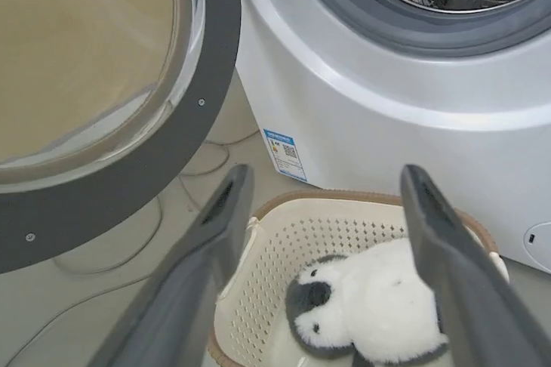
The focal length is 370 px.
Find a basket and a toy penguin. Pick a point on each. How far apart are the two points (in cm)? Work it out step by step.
Basket: at (309, 224), depth ≈ 53.0 cm
Toy penguin: at (360, 300), depth ≈ 41.6 cm
Offset in the image plane ≈ 8.7 cm
Depth offset = 53.0 − 41.6 = 11.4 cm
Straight-line distance = √(offset in the image plane² + depth offset²) = √(8.7² + 11.4²) = 14.3 cm
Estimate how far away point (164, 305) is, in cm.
6.8
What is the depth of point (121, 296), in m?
0.625
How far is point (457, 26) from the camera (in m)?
0.371
